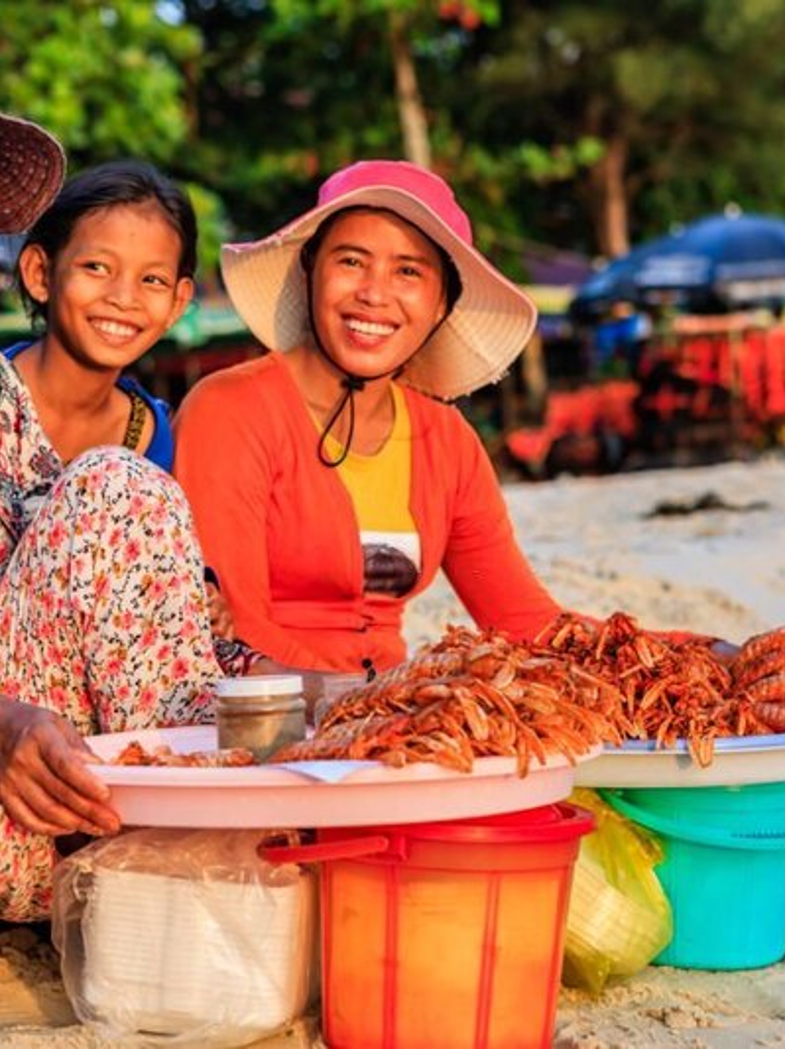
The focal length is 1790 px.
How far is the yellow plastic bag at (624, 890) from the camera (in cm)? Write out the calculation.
Opposite edges: (597, 792), (589, 992)
True size ≈ 33.1 cm
Size in pixels = √((597 - 589)² + (992 - 792)²) = 200 px
Depth = focal length · true size / size in pixels = 1790 · 33.1 / 200 = 296.2 cm
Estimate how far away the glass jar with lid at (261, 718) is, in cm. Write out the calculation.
Opposite edges: (215, 718), (306, 718)
True size ≈ 13.3 cm
Size in pixels = 306 - 215 = 91 px
Depth = focal length · true size / size in pixels = 1790 · 13.3 / 91 = 261.6 cm
